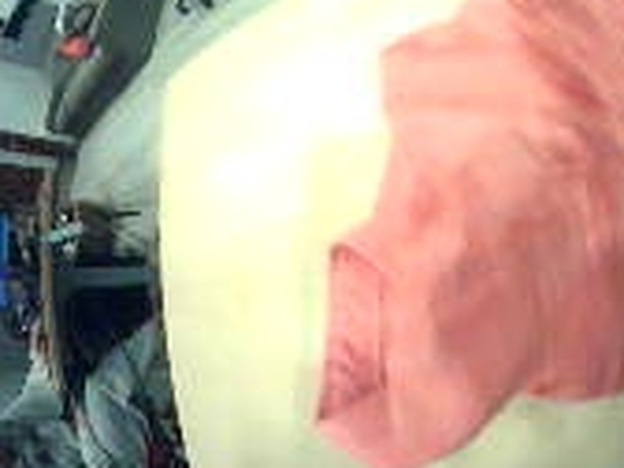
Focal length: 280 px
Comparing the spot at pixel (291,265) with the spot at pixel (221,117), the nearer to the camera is the spot at pixel (291,265).
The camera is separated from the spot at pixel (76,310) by 1354 mm.
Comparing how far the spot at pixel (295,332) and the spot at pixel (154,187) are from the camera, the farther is the spot at pixel (154,187).
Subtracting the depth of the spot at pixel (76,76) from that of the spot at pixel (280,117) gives -1693 mm.
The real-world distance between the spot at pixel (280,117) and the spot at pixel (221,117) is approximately 94 mm.
